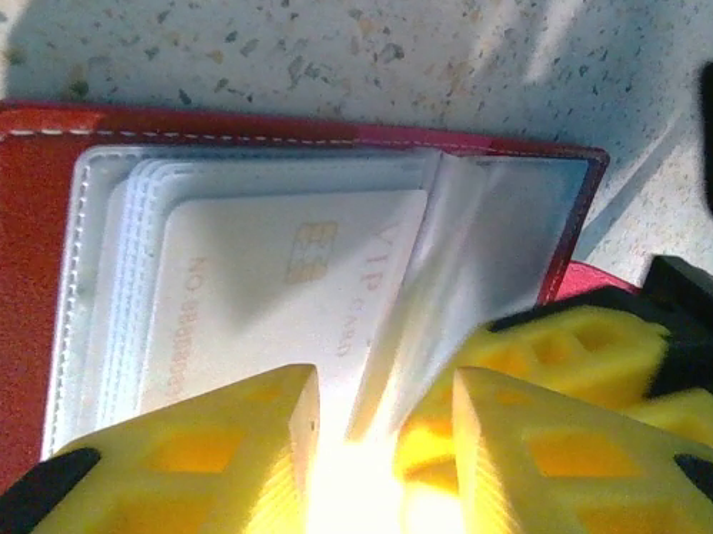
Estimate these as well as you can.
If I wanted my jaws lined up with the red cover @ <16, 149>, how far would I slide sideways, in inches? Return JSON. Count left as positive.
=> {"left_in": 1.7}
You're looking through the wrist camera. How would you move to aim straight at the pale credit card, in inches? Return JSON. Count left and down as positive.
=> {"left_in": 0.7, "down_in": -0.7}
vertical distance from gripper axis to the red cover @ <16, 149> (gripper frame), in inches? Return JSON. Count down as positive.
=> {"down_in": -1.9}
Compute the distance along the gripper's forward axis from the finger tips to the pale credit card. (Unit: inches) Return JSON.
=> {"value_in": 0.3}
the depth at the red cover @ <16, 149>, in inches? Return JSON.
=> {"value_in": 2.5}
